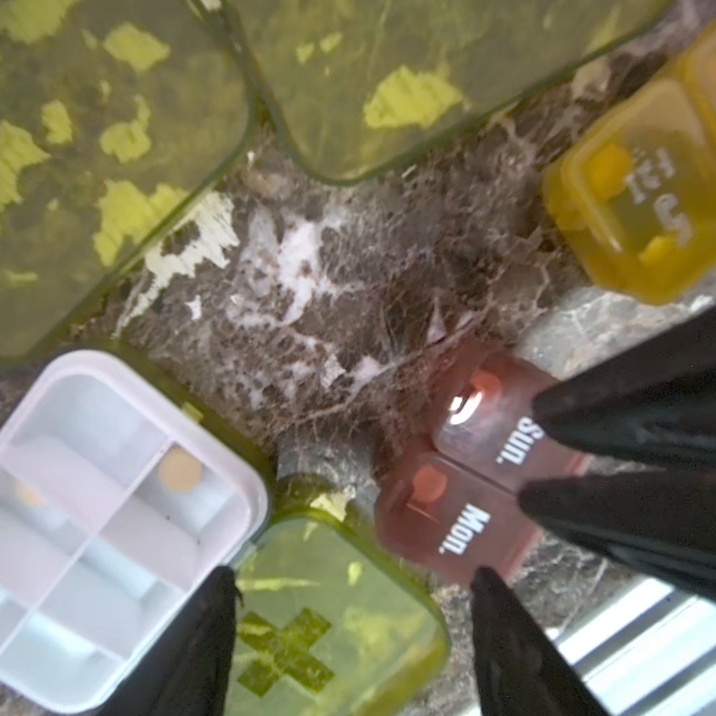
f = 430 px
Measured along the camera's axes, the move that sends the brown pillbox @ (x=470, y=481) to where the white divided pillbox tray @ (x=83, y=527) is comes to 10 centimetres left, 1 centimetre down and 0 centimetres back.
For the white divided pillbox tray @ (x=83, y=527) to get to the yellow pillbox @ (x=686, y=159), it must be dragged across the image to the right.
Vertical direction of the yellow pillbox @ (x=686, y=159) from the brown pillbox @ (x=470, y=481) in the frame: up
